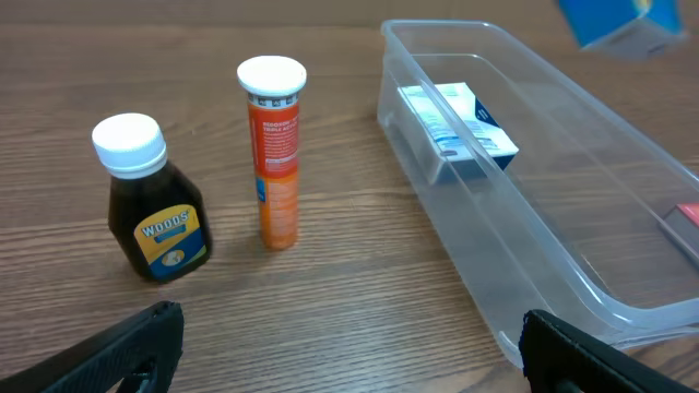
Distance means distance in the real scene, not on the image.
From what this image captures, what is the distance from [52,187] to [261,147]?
209 mm

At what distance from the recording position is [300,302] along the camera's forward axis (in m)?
0.237

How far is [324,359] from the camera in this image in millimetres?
213

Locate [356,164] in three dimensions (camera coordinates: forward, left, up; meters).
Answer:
(0.340, -0.005, 0.032)

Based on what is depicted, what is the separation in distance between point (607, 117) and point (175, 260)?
0.329 meters

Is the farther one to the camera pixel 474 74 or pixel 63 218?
pixel 474 74

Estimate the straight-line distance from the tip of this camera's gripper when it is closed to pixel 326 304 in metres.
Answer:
0.149

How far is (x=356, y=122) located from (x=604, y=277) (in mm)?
267

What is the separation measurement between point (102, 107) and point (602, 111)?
0.458 meters

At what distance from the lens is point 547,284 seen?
180mm

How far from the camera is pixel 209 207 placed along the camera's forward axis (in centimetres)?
28.4

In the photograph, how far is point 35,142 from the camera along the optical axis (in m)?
0.313

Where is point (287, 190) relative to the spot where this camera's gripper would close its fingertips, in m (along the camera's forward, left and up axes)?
(0.125, 0.038, 0.038)

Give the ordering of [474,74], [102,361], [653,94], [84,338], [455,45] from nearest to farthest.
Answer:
[102,361], [84,338], [455,45], [474,74], [653,94]

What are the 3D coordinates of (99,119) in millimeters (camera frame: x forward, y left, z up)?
(344, 246, 77)

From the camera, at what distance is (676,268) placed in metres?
0.240

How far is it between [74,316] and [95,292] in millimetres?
17

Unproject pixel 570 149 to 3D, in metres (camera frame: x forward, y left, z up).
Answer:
(0.305, -0.190, 0.042)

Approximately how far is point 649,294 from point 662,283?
0.017 metres

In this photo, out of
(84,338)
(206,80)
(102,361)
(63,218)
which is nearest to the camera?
(102,361)

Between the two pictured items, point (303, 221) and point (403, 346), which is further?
point (303, 221)

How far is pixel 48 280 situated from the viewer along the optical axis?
0.228 meters

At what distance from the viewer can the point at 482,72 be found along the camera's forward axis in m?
0.369

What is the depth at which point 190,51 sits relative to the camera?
0.458 m

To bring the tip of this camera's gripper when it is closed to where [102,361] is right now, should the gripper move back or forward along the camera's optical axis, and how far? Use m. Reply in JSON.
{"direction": "back", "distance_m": 0.030}

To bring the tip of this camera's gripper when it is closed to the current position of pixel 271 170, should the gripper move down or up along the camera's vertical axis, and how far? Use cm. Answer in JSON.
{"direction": "up", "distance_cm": 4.9}

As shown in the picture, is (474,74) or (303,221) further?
(474,74)
